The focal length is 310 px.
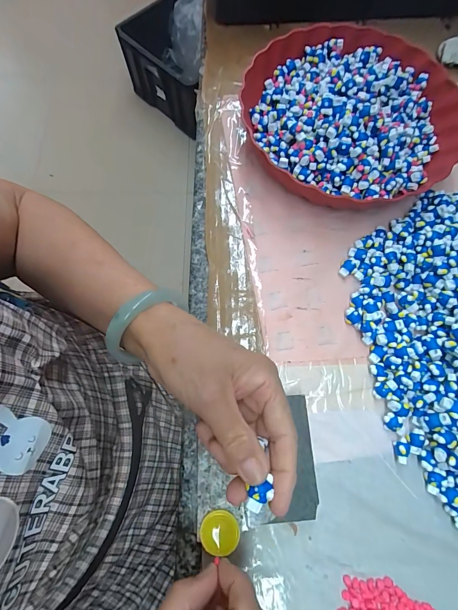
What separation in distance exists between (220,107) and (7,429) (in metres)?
0.42

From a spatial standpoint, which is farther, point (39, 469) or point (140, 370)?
point (140, 370)

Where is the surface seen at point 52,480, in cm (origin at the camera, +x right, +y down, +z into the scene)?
(-11.3, 11.3, 19.2)

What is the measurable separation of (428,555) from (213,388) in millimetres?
247

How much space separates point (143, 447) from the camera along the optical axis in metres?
0.33

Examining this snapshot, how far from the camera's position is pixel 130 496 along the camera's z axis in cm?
30.5

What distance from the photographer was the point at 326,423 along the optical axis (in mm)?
278

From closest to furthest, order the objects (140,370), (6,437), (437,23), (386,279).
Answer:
(6,437) → (386,279) → (140,370) → (437,23)

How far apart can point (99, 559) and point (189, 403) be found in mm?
234

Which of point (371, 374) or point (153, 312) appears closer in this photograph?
point (153, 312)

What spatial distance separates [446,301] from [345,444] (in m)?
0.17

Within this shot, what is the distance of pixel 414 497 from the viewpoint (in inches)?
10.12

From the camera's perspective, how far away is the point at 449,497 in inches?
9.74

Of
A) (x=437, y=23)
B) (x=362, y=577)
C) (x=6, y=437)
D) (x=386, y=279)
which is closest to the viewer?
(x=6, y=437)

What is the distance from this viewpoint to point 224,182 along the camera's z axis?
366 millimetres

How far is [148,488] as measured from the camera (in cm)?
33.4

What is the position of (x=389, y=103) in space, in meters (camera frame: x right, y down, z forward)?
(0.195, -0.243, 0.384)

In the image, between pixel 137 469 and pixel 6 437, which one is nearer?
pixel 6 437

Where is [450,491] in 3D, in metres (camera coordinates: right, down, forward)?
(0.188, 0.158, 0.250)

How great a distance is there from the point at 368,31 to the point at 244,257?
0.34 m

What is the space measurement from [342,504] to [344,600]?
0.223ft

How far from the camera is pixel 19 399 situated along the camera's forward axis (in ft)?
0.60

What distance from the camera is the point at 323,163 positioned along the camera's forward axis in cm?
32.9
